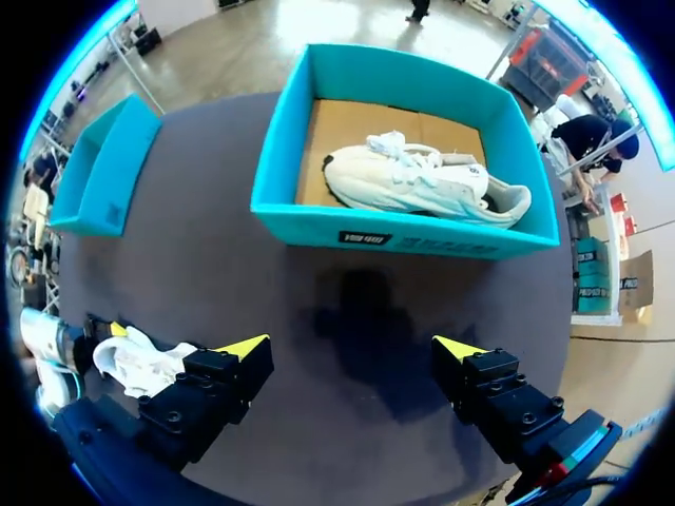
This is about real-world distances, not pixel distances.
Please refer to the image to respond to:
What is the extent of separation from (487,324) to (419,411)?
0.188 meters

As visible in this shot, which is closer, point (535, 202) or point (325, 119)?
point (535, 202)

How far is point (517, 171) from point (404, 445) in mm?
511

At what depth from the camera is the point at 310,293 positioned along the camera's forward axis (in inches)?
12.02

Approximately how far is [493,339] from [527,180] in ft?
0.907

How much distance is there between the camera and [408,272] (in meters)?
0.321

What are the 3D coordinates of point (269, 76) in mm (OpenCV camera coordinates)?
(-689, -1519, 1278)

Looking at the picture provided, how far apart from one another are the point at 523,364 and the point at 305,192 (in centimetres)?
52.8

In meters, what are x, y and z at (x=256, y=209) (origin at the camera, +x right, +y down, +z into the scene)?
(-0.081, -0.042, 0.172)

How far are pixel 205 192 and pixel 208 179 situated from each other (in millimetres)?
25

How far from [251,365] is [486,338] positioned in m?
0.374

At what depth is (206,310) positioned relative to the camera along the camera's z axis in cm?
28.6

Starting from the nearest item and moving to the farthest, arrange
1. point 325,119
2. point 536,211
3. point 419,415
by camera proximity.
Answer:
point 536,211 < point 419,415 < point 325,119

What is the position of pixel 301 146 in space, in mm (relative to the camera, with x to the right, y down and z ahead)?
(-81, -180, 314)

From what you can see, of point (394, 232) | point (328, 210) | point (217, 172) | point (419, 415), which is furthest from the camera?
point (217, 172)

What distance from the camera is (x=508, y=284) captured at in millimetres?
334

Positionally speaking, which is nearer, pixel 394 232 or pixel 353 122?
pixel 394 232

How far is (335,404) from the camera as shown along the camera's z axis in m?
0.285

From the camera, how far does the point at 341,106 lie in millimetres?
347

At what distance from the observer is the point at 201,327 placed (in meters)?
0.282

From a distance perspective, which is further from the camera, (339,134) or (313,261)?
(339,134)

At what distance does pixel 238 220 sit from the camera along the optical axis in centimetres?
31.0

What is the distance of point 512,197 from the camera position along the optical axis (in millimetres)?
252
